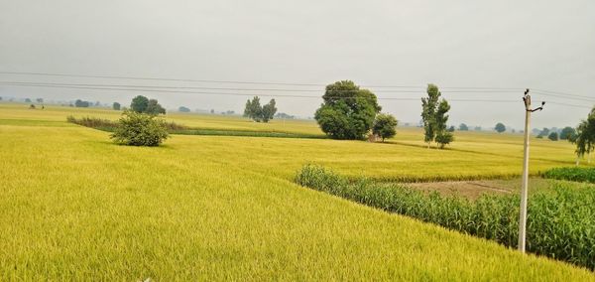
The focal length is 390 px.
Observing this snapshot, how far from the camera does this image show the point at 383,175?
27.2m

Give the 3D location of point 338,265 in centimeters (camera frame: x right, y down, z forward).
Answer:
(80, 242, 755)

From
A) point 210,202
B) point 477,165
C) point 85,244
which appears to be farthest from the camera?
point 477,165

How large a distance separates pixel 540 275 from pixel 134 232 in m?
8.87

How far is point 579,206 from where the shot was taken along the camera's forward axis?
13836 mm

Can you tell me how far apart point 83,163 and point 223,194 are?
1255 cm

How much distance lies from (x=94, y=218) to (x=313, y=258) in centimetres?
655

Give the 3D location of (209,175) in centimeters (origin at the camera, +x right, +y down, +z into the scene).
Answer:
(-475, 185, 2097)

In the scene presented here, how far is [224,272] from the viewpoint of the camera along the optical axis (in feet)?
23.0

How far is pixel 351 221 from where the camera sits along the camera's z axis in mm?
11570

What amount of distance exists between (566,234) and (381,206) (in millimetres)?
7063

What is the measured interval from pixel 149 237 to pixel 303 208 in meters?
5.70

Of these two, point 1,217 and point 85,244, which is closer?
point 85,244

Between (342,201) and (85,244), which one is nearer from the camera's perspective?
(85,244)

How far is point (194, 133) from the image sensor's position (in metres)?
72.7

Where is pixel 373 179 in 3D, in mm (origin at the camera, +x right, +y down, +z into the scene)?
(5026, 2529, 25688)

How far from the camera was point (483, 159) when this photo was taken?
149 ft

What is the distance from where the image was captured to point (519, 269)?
306 inches

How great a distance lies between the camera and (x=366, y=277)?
6953 millimetres

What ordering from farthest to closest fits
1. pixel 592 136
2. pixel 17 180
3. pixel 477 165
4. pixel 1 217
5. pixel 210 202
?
pixel 592 136 > pixel 477 165 > pixel 17 180 > pixel 210 202 > pixel 1 217

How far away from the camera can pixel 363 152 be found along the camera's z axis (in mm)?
47969

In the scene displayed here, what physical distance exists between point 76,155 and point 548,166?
4429cm

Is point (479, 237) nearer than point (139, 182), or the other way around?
point (479, 237)
